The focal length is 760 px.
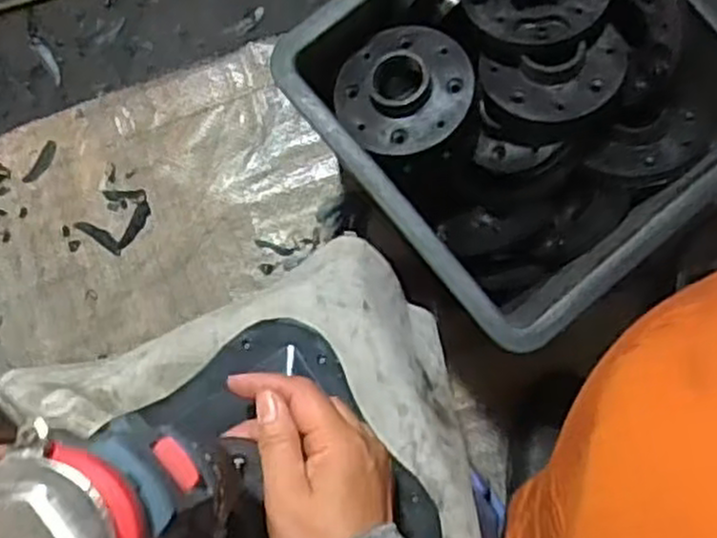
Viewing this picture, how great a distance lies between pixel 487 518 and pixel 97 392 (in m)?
0.371

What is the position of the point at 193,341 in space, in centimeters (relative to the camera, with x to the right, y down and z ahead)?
(-10.5, 4.6, 48.5)

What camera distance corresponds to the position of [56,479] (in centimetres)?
20.0

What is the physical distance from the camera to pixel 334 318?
1.564ft

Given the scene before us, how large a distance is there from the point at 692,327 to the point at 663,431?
0.050 meters

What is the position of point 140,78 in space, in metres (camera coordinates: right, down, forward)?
(-0.220, -0.192, 0.769)

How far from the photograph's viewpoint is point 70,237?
0.758m

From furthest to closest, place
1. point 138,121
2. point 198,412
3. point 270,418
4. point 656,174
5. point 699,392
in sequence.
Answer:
point 138,121
point 656,174
point 198,412
point 270,418
point 699,392

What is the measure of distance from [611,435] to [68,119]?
61.0 centimetres

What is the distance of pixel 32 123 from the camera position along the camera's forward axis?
0.764 m

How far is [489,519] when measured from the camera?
68.1 cm

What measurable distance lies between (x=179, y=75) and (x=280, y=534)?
518 mm

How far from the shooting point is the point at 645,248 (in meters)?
0.481

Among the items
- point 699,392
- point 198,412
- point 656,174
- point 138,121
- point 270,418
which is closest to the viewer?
point 699,392

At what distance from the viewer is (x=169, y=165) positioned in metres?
0.743

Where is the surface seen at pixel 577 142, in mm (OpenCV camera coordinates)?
(150, -87, 523)

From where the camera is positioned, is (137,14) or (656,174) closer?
(656,174)

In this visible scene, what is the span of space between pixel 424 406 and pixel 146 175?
405 millimetres

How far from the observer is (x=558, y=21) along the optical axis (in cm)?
49.8

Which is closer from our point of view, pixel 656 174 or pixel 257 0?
pixel 656 174

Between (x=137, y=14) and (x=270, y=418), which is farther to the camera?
(x=137, y=14)

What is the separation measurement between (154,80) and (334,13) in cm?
31.3

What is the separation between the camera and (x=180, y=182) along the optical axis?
0.739m
